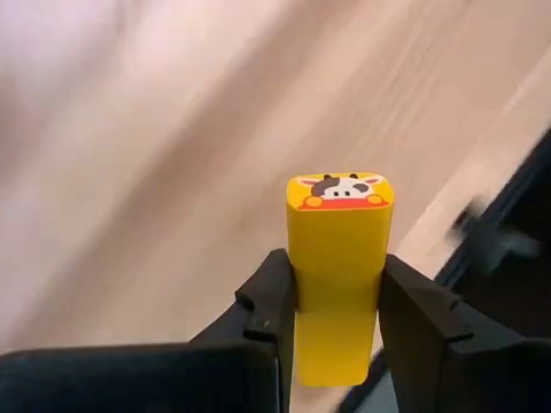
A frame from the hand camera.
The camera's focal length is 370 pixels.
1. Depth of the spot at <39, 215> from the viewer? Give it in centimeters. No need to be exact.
about 15 cm
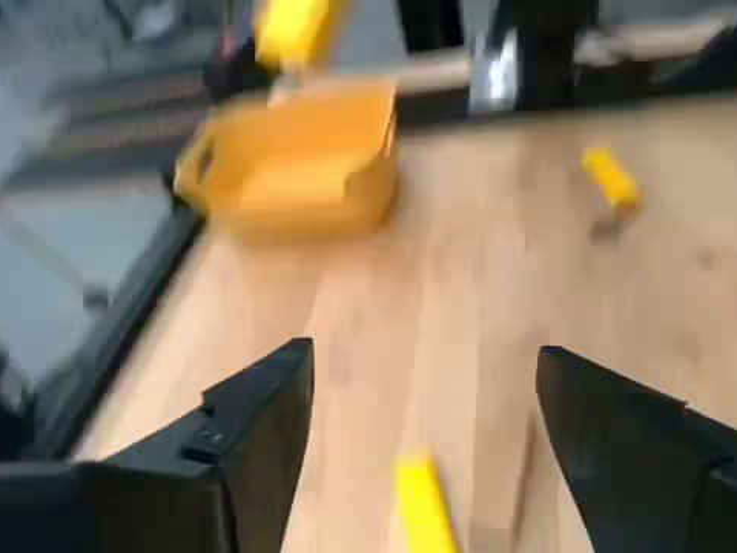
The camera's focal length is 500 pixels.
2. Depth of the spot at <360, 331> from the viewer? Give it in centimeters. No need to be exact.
about 39 cm
